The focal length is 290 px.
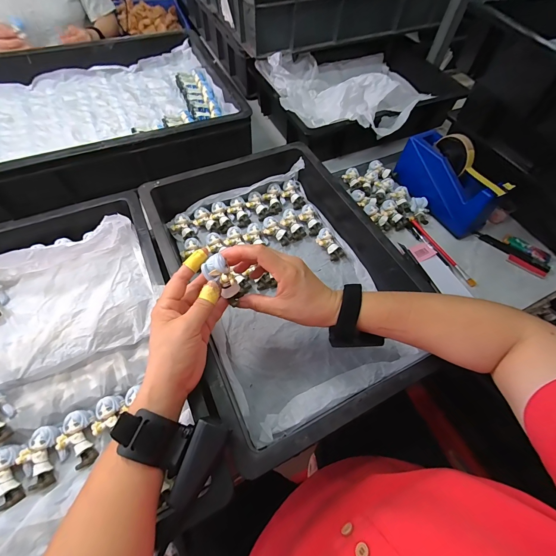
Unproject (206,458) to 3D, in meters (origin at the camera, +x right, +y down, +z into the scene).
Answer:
(-0.063, 0.161, 0.255)

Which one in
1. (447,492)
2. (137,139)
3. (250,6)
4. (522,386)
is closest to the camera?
(447,492)

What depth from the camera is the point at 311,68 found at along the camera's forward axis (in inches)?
28.54

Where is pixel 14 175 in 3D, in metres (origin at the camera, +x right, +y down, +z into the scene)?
(-0.419, -0.162, 0.456)

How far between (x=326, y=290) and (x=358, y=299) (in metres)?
0.041

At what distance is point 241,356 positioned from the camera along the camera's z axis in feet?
1.371

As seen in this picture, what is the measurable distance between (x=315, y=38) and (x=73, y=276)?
0.713 metres

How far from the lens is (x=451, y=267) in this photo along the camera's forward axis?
506 millimetres

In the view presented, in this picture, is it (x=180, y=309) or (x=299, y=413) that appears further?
(x=299, y=413)

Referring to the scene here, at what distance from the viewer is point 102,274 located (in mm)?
406

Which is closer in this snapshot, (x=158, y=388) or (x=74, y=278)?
(x=158, y=388)

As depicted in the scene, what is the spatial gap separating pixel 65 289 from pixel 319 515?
0.427 metres

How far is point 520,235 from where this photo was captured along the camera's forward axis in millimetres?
538

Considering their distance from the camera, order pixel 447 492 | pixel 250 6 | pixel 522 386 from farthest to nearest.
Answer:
pixel 250 6 > pixel 522 386 > pixel 447 492

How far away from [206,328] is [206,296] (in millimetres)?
51

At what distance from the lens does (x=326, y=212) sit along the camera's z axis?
55.4 centimetres

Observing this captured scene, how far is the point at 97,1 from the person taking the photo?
944 mm

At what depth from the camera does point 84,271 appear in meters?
0.407

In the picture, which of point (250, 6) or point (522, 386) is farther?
point (250, 6)

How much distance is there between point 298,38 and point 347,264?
1.756 ft

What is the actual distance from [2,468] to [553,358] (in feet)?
1.913

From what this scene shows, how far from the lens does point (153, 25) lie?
6.333ft

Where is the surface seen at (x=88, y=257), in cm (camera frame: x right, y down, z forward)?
(-28.2, -3.0, 42.8)
